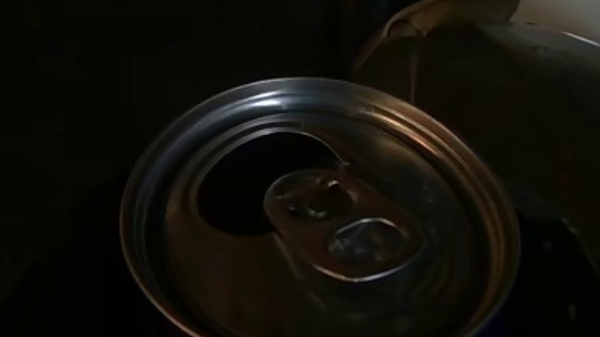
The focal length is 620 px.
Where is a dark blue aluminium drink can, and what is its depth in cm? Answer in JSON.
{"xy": [319, 239], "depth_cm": 7.6}
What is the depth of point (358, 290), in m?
0.071
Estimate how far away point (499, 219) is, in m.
0.076
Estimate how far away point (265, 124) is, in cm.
9.0
